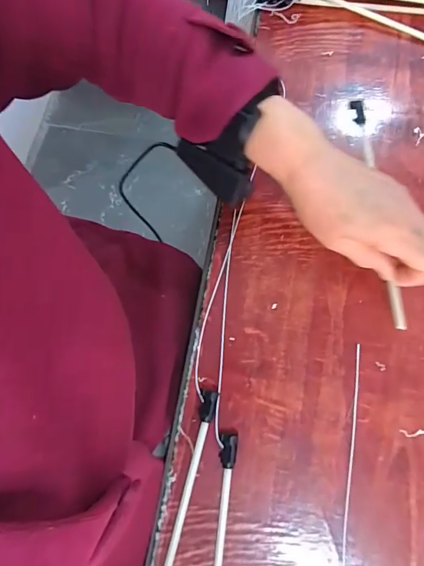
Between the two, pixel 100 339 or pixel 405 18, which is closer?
pixel 100 339

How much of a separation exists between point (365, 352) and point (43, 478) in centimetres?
25.1

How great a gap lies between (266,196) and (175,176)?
75.9cm

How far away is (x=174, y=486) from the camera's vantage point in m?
0.324

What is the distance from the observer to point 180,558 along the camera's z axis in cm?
31.6

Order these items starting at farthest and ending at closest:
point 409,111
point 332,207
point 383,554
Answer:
point 409,111, point 383,554, point 332,207

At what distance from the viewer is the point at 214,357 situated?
1.118 ft

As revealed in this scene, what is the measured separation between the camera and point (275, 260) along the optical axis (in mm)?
348

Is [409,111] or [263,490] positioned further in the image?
[409,111]

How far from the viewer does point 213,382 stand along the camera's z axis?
1.098 ft

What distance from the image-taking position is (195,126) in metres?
0.281

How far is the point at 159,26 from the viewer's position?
9.86 inches

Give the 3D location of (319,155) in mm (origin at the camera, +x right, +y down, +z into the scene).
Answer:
(80, -94, 260)

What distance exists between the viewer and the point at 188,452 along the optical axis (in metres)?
0.327

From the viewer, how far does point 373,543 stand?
295 mm

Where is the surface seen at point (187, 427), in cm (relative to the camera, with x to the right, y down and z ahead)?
(-1.4, 11.1, 33.2)

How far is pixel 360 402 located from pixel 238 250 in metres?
0.165

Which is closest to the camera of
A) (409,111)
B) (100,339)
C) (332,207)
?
(100,339)

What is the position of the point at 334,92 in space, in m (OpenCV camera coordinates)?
(0.135, -0.206, 0.374)

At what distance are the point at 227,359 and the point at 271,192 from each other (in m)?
0.160

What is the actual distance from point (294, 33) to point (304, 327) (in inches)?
12.74

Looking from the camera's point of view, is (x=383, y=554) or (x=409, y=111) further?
(x=409, y=111)

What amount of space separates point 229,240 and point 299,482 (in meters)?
0.205
